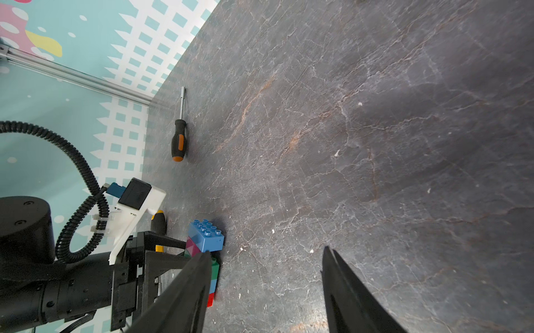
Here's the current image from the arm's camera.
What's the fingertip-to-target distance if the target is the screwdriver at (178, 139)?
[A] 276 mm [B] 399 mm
[B]

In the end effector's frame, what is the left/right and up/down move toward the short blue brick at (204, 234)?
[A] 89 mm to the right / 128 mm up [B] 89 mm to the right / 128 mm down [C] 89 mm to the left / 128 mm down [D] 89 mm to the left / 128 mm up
[C]

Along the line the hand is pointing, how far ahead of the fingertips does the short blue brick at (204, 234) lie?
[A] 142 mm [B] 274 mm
[A]

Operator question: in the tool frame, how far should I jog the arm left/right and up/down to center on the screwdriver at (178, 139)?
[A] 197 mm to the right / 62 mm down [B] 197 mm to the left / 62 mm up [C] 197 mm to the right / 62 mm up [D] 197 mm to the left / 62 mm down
[D]

